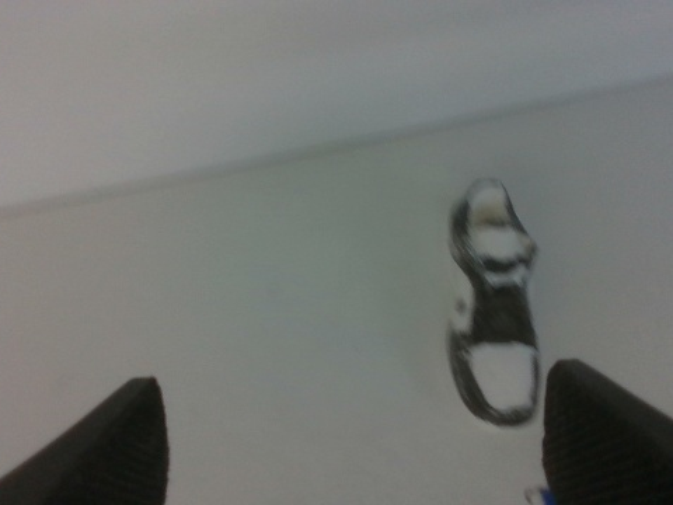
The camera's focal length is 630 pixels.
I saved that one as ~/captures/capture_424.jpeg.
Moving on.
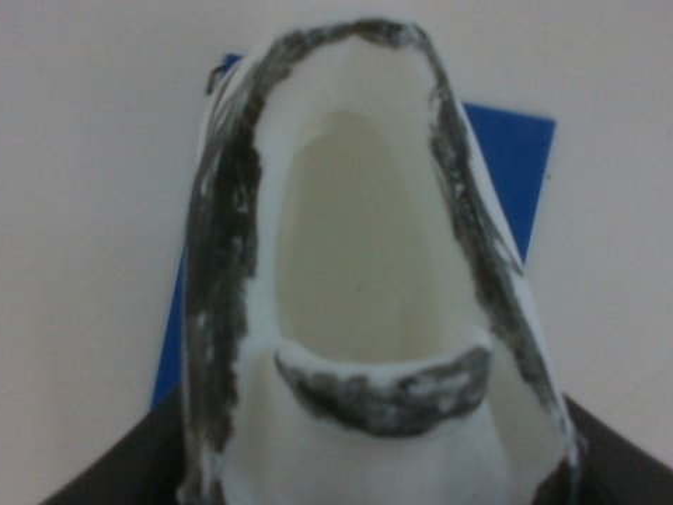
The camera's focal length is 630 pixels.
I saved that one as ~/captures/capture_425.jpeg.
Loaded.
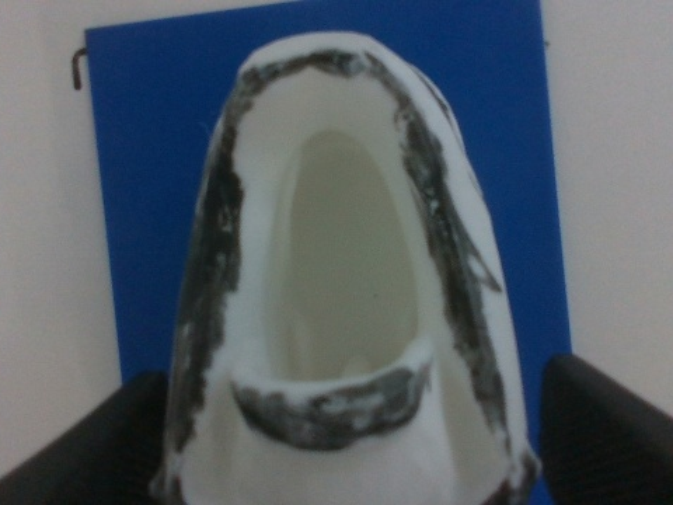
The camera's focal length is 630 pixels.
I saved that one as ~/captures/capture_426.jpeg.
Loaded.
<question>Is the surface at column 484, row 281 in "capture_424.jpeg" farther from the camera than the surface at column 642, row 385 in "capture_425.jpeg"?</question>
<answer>yes</answer>
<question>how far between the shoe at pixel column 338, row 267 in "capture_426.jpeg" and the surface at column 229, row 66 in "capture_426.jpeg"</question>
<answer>~6.6 cm</answer>
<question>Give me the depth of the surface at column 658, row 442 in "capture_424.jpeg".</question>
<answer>~8.5 cm</answer>
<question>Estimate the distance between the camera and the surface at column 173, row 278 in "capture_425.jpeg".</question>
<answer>~21.2 cm</answer>
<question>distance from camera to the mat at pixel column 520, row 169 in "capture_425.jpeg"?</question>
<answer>~20.2 cm</answer>
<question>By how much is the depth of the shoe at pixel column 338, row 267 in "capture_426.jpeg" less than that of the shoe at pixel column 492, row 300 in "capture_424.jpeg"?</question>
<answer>25.9 cm</answer>
